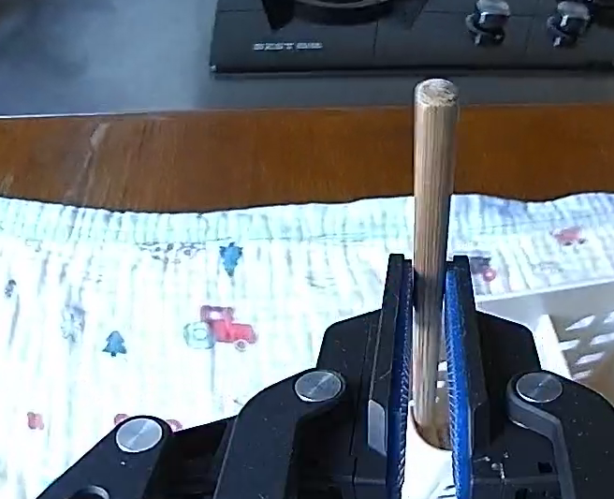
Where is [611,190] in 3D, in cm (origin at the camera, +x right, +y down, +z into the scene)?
(25.6, -4.3, 43.9)

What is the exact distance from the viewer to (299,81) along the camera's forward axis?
550 millimetres

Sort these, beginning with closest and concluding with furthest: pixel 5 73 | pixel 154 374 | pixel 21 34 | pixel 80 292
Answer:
1. pixel 154 374
2. pixel 80 292
3. pixel 5 73
4. pixel 21 34

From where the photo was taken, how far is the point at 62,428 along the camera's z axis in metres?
0.32

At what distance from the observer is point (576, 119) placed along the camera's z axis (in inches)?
19.79

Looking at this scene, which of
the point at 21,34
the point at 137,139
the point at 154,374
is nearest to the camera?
the point at 154,374

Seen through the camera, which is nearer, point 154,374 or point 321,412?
point 321,412

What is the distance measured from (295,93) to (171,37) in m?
0.17

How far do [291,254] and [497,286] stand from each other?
0.14 metres

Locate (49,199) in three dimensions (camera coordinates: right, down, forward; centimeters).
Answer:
(-20.8, -2.9, 43.0)

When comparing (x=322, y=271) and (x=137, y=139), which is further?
(x=137, y=139)

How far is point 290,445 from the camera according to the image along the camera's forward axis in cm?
7.0

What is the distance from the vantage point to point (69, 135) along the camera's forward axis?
476mm

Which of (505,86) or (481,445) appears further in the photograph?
(505,86)

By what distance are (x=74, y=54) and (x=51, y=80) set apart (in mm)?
49

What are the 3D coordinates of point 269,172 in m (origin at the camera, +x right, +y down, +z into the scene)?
(-0.030, -0.059, 0.452)

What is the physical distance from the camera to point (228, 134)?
48.0 cm

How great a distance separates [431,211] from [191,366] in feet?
0.88

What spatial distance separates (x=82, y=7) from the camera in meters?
0.63

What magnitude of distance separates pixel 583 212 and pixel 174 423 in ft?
1.10

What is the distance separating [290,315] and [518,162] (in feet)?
0.79

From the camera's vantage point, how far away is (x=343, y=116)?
496mm

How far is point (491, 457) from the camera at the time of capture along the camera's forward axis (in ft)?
0.23
